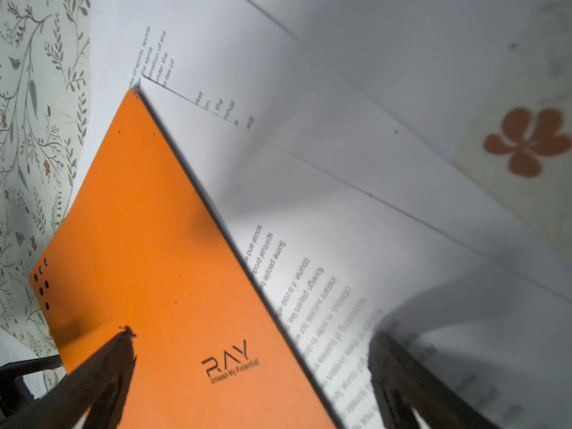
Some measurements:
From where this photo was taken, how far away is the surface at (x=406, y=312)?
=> Roughly 3.7 in.
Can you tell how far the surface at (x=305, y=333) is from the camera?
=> Roughly 4.5 in.
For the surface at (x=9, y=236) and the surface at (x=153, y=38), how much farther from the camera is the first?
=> Roughly 6.1 in.
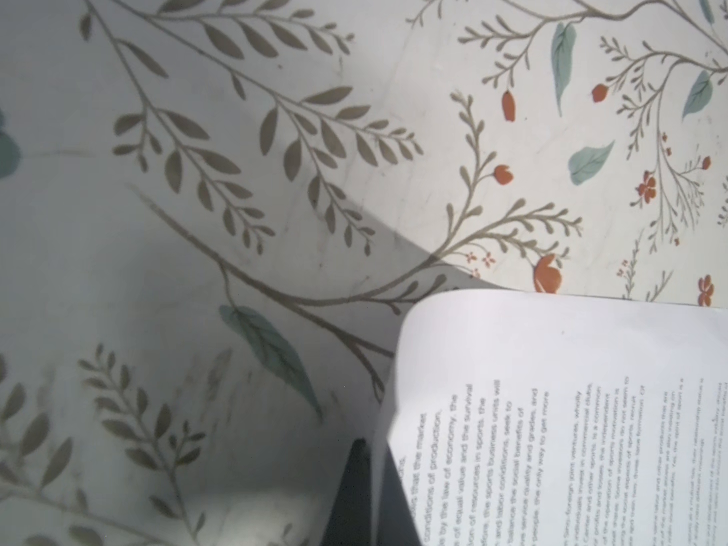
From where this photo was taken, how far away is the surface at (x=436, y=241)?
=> Roughly 4.4 in.
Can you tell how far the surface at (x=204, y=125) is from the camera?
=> Roughly 3.3 in.
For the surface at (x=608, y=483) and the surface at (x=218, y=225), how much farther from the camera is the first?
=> Roughly 2.5 in.
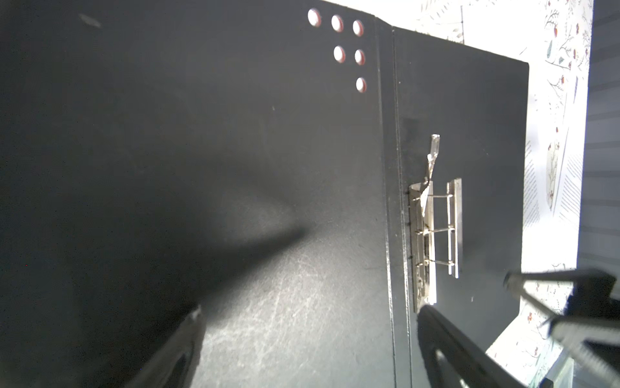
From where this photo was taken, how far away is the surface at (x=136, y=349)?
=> Roughly 3.4 in.
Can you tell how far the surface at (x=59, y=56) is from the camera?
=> Roughly 2.8 in.
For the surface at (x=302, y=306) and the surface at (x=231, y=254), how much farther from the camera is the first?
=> Roughly 0.9 in.
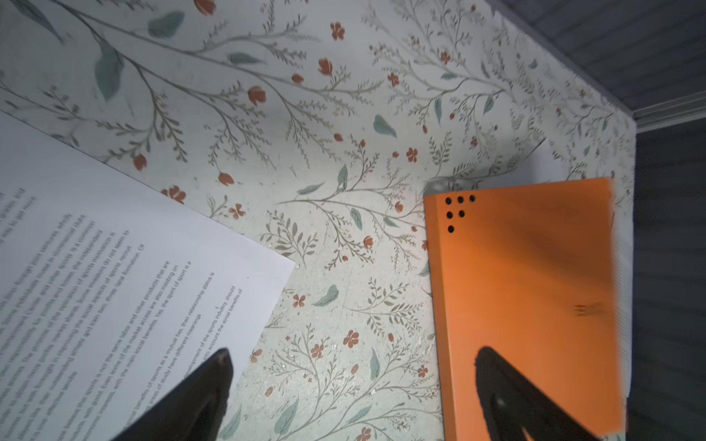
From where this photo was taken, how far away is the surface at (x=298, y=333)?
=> Roughly 9.0 in.
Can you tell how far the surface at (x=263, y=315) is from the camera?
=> Roughly 8.5 in.
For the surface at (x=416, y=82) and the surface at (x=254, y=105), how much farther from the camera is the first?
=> Roughly 3.1 in.
